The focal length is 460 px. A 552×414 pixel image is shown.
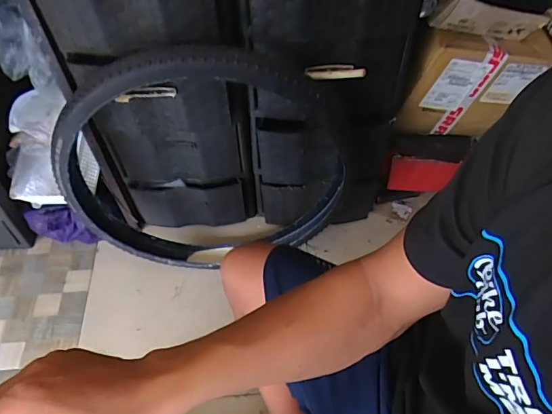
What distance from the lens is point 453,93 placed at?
1.062 m

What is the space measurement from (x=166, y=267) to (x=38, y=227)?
1.190ft

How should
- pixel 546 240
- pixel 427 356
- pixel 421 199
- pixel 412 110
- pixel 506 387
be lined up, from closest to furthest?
pixel 546 240 < pixel 506 387 < pixel 427 356 < pixel 412 110 < pixel 421 199

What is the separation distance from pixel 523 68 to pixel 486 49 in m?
0.105

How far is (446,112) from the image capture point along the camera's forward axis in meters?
1.122

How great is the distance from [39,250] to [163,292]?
406mm

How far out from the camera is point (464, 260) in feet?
1.081

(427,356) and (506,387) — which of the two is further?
(427,356)

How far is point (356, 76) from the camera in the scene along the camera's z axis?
35.95 inches

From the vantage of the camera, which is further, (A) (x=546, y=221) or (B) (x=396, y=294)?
(B) (x=396, y=294)

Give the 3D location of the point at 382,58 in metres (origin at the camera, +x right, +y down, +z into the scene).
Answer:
(0.212, -0.297, 0.912)

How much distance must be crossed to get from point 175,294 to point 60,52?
653 mm

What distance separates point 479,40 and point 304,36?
395 millimetres

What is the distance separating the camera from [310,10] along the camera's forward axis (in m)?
0.791

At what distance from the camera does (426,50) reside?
0.964 metres

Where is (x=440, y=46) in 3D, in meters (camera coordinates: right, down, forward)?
(0.341, -0.332, 0.947)

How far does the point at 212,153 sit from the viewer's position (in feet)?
3.716

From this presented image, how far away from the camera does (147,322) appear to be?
46.59 inches

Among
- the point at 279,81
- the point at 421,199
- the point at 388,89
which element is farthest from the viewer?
the point at 421,199

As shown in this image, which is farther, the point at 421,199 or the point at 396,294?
the point at 421,199

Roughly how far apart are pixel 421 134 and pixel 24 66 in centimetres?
99.1

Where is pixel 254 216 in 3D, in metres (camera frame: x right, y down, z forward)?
(-0.062, 0.029, 1.356)

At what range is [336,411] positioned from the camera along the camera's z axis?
0.601m
